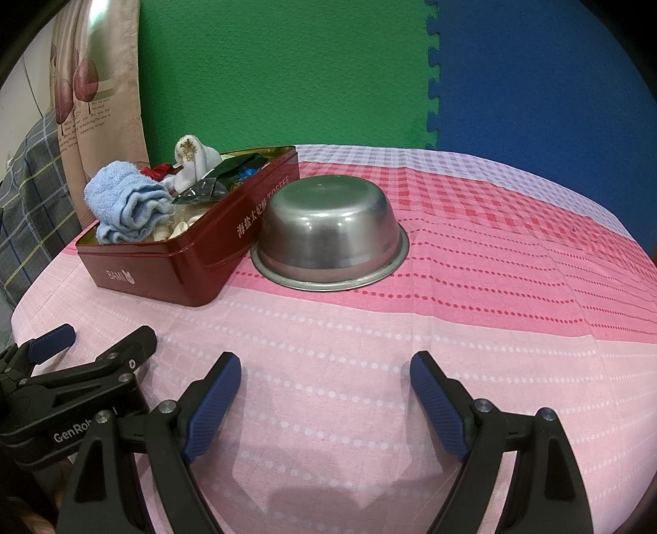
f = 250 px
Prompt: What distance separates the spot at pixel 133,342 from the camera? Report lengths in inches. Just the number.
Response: 4.1

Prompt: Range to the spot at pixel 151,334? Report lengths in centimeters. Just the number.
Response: 12.4

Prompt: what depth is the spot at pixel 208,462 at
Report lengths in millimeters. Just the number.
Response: 81

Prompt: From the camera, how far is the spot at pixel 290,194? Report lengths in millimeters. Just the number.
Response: 180

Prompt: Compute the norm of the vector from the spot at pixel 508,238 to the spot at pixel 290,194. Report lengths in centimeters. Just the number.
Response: 21.7

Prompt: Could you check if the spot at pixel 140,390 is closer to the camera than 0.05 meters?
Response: No.

